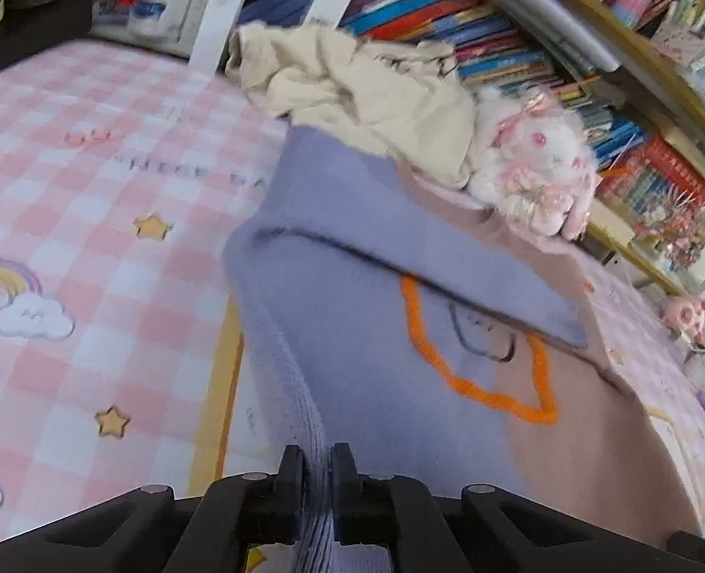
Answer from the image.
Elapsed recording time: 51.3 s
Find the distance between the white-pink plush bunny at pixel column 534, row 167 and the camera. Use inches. Maybe 21.1 inches.
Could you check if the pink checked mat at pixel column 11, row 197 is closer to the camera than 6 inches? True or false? false
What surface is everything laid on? It is a pink and white checked surface printed with stars and a cloud.
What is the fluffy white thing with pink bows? A plush toy
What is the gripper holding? The gripper is holding the edge of a blue and brown garment.
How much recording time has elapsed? The elapsed recording time is 51.3 s.
